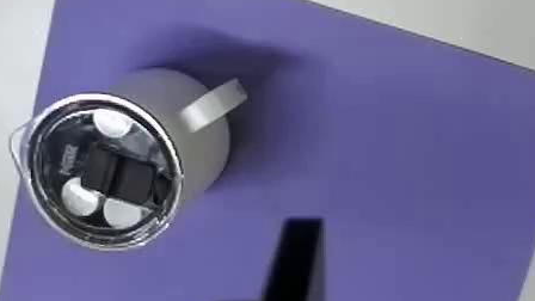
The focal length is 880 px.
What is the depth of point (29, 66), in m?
0.550
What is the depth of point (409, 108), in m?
0.541
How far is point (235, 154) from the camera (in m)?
0.555
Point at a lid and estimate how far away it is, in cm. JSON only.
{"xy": [94, 155], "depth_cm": 46.5}
